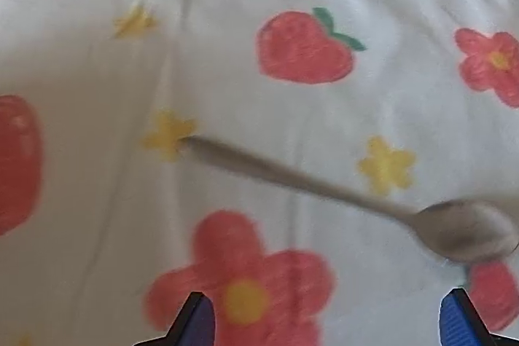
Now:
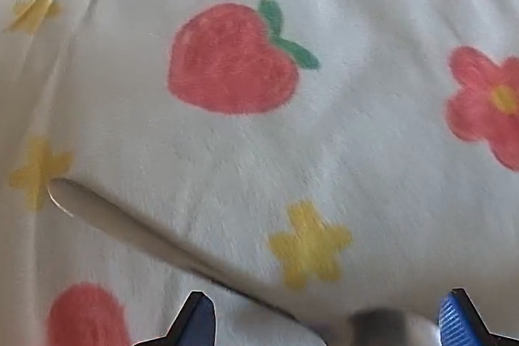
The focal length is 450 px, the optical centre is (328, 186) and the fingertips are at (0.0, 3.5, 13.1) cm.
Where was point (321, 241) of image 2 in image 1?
[394, 161]
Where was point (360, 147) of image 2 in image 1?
[407, 99]
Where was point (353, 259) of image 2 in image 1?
[419, 171]
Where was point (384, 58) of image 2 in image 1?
[410, 40]
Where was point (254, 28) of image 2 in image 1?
[314, 26]
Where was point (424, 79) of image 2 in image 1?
[440, 52]
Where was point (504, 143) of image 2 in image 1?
[505, 90]
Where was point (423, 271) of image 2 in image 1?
[469, 176]
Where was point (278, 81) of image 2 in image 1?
[341, 60]
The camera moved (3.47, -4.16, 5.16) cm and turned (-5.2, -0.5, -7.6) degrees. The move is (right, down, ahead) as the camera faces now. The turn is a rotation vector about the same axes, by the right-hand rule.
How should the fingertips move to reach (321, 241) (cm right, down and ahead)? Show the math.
Same point in image 1: (394, 161)
Lens distortion: small
Without the rotation = (394, 161) rotated by (5.2, 0.5, 7.6) degrees = (404, 129)
Disparity in y = 129 − 241 = -112 px
Pixels from centre = 129 − 186 = -57 px
Depth = (focal length × move down − pixels from centre × move ahead) / disparity = (450 × (-4.16) − (-57) × 5.16) / (-112) = (-1872 − (-294.12)) / (-112) = -1577.88 / (-112) = 14.1 cm
Right of the camera = (x − centre x) × depth / focal length = (321 − 328) × 14.1 / 450 = -0.2 cm
Down from the camera = (y − centre y) × depth / focal length = (241 − 186) × 14.1 / 450 = 1.7 cm
Offset = (right, down, depth) − fingertips = (-0.2, 1.7, 14.1) − (0.0, 3.5, 13.1) = (-0.2, -1.8, 1.0) cm
Between the fingers? maybe
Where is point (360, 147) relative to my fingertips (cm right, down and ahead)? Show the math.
Same point in image 1: (407, 99)
Lens distortion: small
Without the rotation = (407, 99) rotated by (5.2, 0.5, 7.6) degrees = (427, 68)
Disparity in y = 68 − 147 = -79 px
Pixels from centre = 68 − 186 = -118 px
Depth = (focal length × move down − pixels from centre × move ahead) / disparity = (450 × (-4.16) − (-118) × 5.16) / (-79) = (-1872 − (-608.88)) / (-79) = -1263.12 / (-79) = 16.0 cm
Right of the camera = (x − centre x) × depth / focal length = (360 − 328) × 16.0 / 450 = 1.1 cm
Down from the camera = (y − centre y) × depth / focal length = (147 − 186) × 16.0 / 450 = -1.4 cm
Offset = (right, down, depth) − fingertips = (1.1, -1.4, 16.0) − (0.0, 3.5, 13.1) = (1.1, -4.9, 2.9) cm
Between the fingers? no
